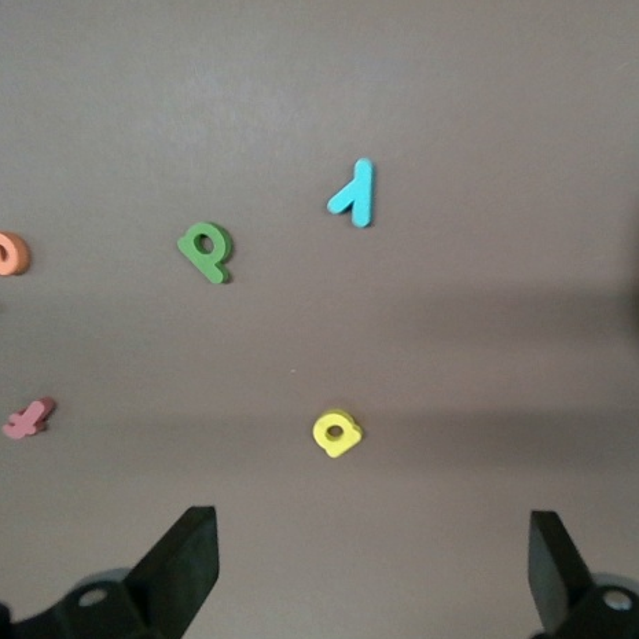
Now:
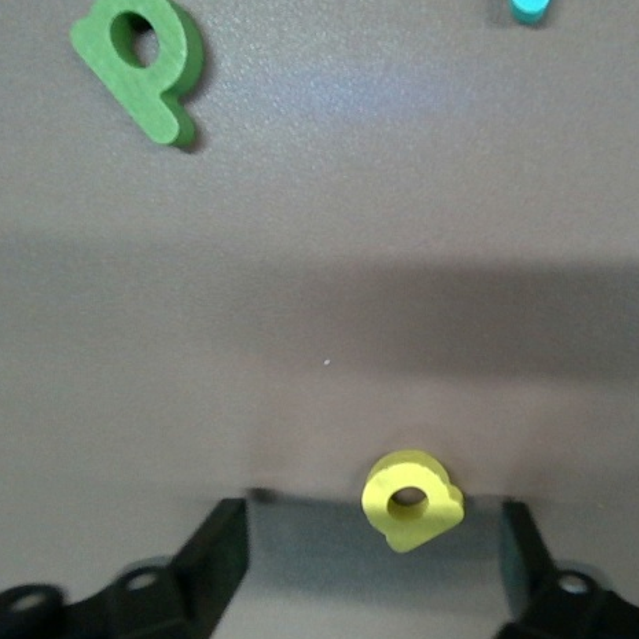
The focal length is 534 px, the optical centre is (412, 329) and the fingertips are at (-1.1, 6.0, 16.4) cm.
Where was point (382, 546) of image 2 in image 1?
[324, 454]
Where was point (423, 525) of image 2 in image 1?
[343, 443]
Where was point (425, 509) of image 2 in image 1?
[342, 435]
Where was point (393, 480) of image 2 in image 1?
[326, 422]
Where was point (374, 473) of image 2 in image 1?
[318, 419]
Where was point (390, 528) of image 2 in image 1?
[327, 445]
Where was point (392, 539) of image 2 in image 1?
[328, 451]
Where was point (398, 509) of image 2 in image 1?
[330, 436]
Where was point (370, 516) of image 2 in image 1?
[317, 440]
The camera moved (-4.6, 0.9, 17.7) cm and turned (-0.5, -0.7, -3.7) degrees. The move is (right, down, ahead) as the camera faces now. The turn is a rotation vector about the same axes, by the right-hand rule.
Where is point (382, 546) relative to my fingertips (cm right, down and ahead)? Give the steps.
Match in image 1: (324, 454)
Lens distortion: small
Corrected for the turn = (324, 454) rotated by (0.5, 0.7, 3.7) degrees = (323, 443)
Parallax in y = 443 - 546 = -103 px
Pixels from centre = 443 - 329 = 114 px
Depth = (focal length * move down - pixels from centre * move ahead) / parallax = (534 * 0.9 - 114 * 17.7) / (-103) = (480.6 - 2017.8) / (-103) = -1537.2 / (-103) = 14.9 cm
Right of the camera = (x - centre x) * depth / focal length = (382 - 412) * 14.9 / 534 = -0.8 cm
Down from the camera = (y - centre y) * depth / focal length = (546 - 329) * 14.9 / 534 = 6.1 cm
Offset = (right, down, depth) - fingertips = (-0.8, 6.1, 14.9) - (-1.1, 6.0, 16.4) = (0.3, 0.1, -1.5) cm
Between the fingers? yes
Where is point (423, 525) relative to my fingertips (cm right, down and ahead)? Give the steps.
Match in image 1: (343, 443)
Lens distortion: small
Corrected for the turn = (343, 443) rotated by (0.5, 0.7, 3.7) degrees = (343, 434)
Parallax in y = 434 - 525 = -91 px
Pixels from centre = 434 - 329 = 105 px
Depth = (focal length * move down - pixels from centre * move ahead) / parallax = (534 * 0.9 - 105 * 17.7) / (-91) = (480.6 - 1858.5) / (-91) = -1377.9 / (-91) = 15.1 cm
Right of the camera = (x - centre x) * depth / focal length = (423 - 412) * 15.1 / 534 = 0.3 cm
Down from the camera = (y - centre y) * depth / focal length = (525 - 329) * 15.1 / 534 = 5.5 cm
Offset = (right, down, depth) - fingertips = (0.3, 5.5, 15.1) - (-1.1, 6.0, 16.4) = (1.4, -0.5, -1.3) cm
Between the fingers? yes
